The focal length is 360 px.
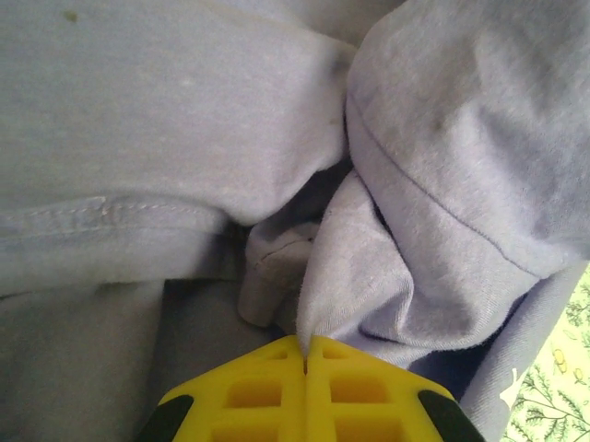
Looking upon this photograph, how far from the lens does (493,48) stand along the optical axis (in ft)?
0.293

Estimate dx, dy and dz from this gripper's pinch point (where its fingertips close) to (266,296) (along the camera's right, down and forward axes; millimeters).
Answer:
(-12, -10, 22)

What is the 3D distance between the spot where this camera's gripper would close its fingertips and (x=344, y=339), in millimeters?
11

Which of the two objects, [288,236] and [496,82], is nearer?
[496,82]

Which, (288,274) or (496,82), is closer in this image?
(496,82)

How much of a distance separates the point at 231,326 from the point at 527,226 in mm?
93

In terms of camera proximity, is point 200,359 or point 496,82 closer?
point 496,82

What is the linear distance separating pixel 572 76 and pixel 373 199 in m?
0.055

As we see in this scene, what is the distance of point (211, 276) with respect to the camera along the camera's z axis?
115 millimetres

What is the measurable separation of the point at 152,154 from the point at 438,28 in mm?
84

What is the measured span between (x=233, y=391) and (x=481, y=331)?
6.8 centimetres

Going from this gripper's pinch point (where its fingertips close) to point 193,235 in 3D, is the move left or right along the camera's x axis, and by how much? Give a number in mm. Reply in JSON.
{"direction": "left", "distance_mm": 32}

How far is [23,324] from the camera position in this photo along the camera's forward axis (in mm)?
90

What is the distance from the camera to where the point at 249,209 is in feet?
0.348

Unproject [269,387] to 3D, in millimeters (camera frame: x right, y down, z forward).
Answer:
(-6, 33, 71)

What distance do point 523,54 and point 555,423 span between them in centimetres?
20.7

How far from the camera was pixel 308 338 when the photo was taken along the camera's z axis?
0.084 metres

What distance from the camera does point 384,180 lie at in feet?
0.338

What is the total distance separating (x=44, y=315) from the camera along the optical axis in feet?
0.303

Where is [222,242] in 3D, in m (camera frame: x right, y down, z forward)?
(-0.024, 0.007, 0.115)

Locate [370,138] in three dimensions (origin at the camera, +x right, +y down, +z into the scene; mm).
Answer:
(21, -25, 107)

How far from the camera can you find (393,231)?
10.2cm

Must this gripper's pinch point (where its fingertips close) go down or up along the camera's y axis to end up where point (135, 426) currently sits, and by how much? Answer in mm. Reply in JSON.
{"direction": "down", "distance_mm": 19}

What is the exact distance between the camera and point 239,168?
4.07 inches

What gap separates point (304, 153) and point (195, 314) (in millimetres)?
63
